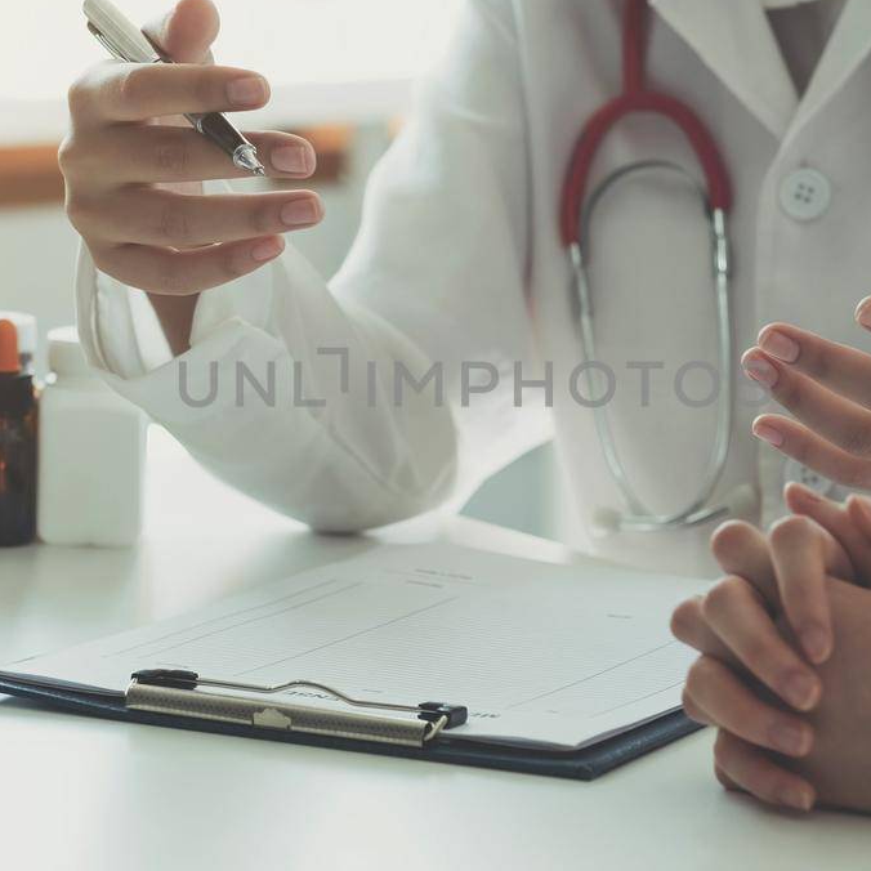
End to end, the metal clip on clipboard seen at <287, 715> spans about 12 centimetres.
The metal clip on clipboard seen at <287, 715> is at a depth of 103 centimetres.
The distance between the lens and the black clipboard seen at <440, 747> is 102 centimetres.
